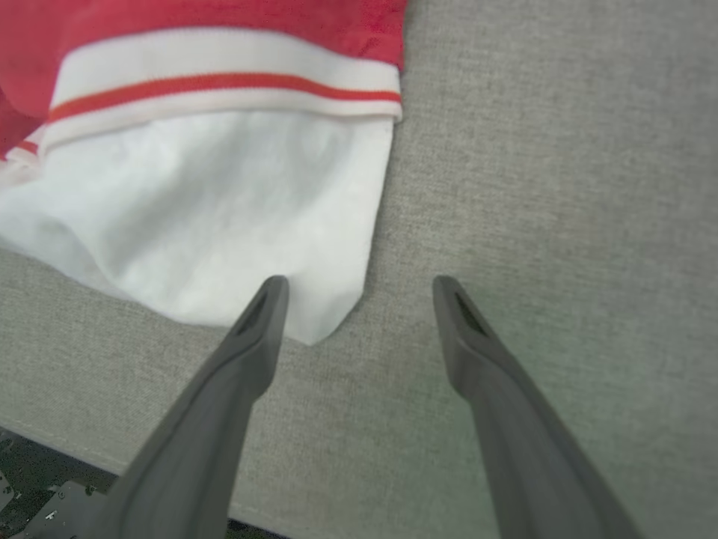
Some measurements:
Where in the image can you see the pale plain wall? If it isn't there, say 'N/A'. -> N/A
Point to the garment. If it isn't there, say 'N/A'. -> x=194, y=202
Check whether the distance from the camera to pixel x=662, y=106 exceeds 6 cm. Reply YES or NO. -> YES
